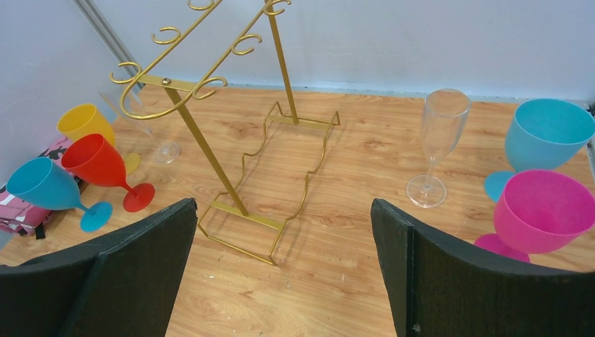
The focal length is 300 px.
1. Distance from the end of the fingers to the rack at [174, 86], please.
Distance is 21.4 centimeters.
